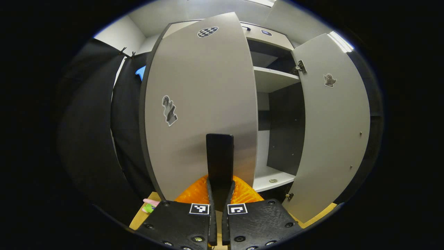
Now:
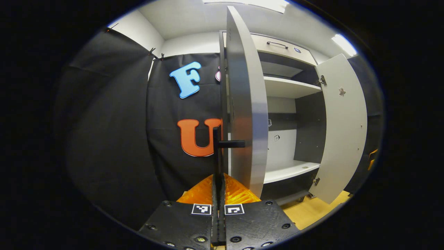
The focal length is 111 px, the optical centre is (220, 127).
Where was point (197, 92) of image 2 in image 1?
hidden
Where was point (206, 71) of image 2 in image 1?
hidden
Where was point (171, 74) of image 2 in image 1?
[137, 72]
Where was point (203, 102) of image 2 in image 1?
hidden
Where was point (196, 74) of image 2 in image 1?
hidden
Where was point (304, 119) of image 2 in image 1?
[278, 118]
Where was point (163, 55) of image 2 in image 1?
[134, 53]
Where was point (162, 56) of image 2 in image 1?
[133, 54]
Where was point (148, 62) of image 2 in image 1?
[119, 61]
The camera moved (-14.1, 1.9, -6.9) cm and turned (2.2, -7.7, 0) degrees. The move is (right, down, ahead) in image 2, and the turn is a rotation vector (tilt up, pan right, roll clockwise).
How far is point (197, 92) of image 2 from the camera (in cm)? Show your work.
Match in image 1: hidden, so can't triangulate
Estimated depth ≈ 68.5 cm
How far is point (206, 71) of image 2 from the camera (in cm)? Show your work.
Match in image 1: hidden, so can't triangulate
Estimated depth ≈ 68.7 cm
